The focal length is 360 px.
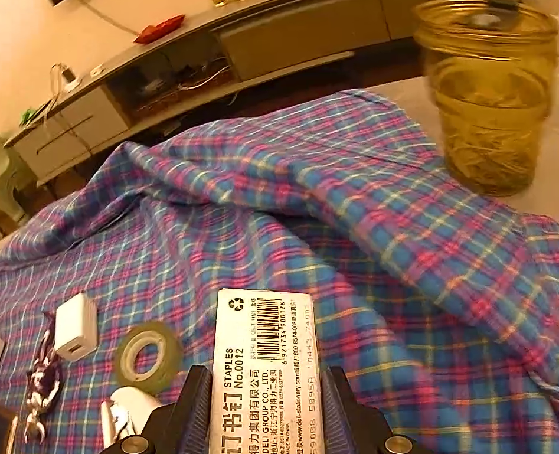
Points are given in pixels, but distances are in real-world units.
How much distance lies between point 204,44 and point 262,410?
166.7 cm

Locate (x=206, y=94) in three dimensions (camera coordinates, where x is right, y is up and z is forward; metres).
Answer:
(-0.281, 0.533, 1.356)

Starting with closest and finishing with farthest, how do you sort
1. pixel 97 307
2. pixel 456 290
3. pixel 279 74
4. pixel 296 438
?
pixel 296 438
pixel 456 290
pixel 97 307
pixel 279 74

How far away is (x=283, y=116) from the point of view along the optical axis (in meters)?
0.36

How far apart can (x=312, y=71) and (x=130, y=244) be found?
4.671 feet

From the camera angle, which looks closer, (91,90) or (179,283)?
(179,283)

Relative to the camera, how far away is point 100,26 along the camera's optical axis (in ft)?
4.46

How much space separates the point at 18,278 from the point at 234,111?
1.29 m

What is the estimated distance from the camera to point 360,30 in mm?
1160

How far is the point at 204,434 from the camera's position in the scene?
9.0 centimetres

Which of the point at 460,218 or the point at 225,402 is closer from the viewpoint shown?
the point at 225,402

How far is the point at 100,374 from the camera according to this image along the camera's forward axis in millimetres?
214

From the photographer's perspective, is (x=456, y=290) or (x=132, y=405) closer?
(x=456, y=290)

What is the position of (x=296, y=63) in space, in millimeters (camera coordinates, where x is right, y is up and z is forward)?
(65, 612, 1257)

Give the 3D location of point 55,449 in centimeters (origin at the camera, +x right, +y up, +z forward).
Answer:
(-15.6, -14.8, 18.1)

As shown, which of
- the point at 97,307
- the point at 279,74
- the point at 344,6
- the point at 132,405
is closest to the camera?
the point at 132,405

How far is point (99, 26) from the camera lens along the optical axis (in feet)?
4.46

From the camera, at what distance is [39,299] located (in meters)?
0.30

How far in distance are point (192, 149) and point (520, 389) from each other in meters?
0.27

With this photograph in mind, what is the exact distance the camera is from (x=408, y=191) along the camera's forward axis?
0.643 feet

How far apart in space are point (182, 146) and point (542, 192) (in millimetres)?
283

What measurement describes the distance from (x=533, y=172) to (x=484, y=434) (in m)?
0.17

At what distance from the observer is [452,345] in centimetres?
14.9
